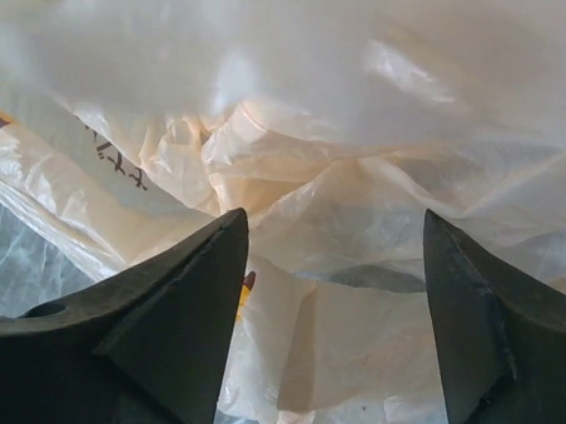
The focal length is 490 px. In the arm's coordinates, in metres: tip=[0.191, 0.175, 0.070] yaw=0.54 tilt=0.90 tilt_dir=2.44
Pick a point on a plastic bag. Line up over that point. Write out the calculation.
Plastic bag: at (539, 90)
Where the gripper would land: (360, 214)
Offset right in the picture: about 0.057 m
Offset up in the picture: about 0.042 m
Picture right, in the arm's axes = (cos(yaw), sin(yaw)) = (cos(0.54), sin(0.54)) = (0.858, 0.514)
Picture up, in the arm's axes = (-sin(yaw), cos(yaw)) = (-0.514, 0.858)
Move = offset right * picture right + offset up * picture up = 0.057 * (0.858, 0.514) + 0.042 * (-0.514, 0.858) = (0.027, 0.065) m
Goal = tip + move = (0.191, 0.175) + (0.027, 0.065) = (0.218, 0.240) m
Length of the move = sqrt(0.027^2 + 0.065^2) = 0.070 m
Lined up before moving (within 0.02 m)? 0.070 >= 0.02, so no
